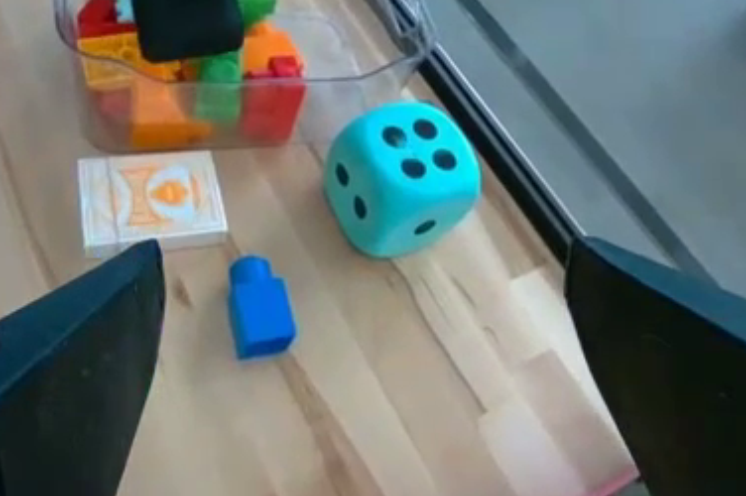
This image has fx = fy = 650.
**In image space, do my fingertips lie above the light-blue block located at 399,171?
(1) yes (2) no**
(2) no

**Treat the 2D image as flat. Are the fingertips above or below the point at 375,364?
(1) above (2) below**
(1) above

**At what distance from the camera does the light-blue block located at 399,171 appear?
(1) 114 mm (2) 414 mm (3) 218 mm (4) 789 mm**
(2) 414 mm

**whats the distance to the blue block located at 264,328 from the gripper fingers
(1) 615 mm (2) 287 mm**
(2) 287 mm

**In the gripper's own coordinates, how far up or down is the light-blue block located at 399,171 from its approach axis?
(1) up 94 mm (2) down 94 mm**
(2) down 94 mm

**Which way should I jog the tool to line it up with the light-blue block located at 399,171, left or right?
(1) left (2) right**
(2) right

